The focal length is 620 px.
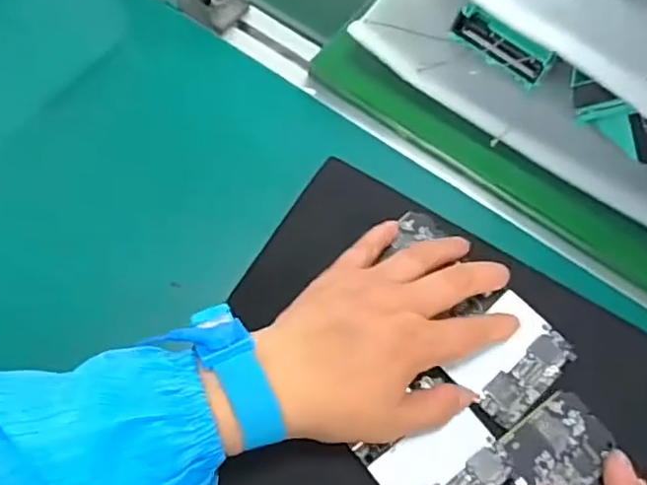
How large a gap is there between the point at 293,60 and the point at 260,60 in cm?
2.4

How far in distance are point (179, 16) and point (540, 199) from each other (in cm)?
28.9

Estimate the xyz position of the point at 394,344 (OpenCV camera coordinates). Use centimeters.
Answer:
(3.5, 5.2, 31.4)

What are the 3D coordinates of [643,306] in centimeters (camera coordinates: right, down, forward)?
(20.6, 4.2, 41.0)

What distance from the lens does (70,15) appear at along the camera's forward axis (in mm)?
461

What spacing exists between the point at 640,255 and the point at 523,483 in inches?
6.79

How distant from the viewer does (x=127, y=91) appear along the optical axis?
466mm

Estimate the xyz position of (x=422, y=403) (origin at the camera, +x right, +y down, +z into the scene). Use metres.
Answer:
(0.051, 0.085, 0.322)

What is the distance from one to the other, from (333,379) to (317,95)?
23.0cm

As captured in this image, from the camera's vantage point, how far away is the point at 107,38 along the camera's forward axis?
0.463 meters

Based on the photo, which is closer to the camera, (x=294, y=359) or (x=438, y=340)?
(x=294, y=359)

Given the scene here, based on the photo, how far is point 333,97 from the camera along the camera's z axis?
0.451 metres

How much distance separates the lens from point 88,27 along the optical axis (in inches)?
18.13

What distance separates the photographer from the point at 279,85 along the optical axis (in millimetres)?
456

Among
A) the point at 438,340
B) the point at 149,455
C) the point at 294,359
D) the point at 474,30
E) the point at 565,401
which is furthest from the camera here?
the point at 474,30

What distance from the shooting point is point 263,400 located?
0.285 meters

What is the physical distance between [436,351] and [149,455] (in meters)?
0.153

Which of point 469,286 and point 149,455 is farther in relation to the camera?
point 469,286

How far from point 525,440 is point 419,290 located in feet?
0.350

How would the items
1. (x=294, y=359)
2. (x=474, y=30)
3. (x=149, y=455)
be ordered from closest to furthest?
(x=149, y=455) < (x=294, y=359) < (x=474, y=30)

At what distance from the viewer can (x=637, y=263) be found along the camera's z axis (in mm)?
413

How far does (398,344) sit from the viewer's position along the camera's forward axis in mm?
315

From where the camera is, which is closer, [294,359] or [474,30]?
[294,359]
